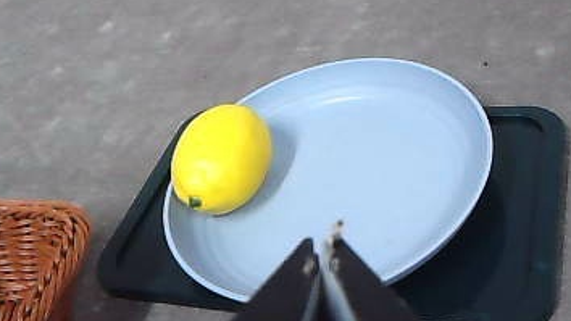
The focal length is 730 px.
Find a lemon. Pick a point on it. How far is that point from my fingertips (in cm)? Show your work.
Where the fingertips would meet: at (328, 291), depth ≈ 12.3 cm
Lemon: at (221, 155), depth ≈ 42.2 cm
Ahead = object depth − fingertip depth = 42.2 − 12.3 = 29.9 cm
Right of the fingertips ≈ -6.0 cm
Down from the fingertips ≈ -0.7 cm
Total distance = √(ahead² + right² + down²) = √(29.9² + (-6.0)² + (-0.7)²) = 30.5 cm
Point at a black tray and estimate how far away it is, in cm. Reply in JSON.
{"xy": [491, 284], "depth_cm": 36.7}
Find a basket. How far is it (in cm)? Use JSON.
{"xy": [7, 239], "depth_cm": 42.6}
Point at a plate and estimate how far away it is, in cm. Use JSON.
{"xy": [383, 142], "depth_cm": 45.8}
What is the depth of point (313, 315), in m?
0.107
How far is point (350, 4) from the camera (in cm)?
62.2
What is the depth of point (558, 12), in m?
0.538
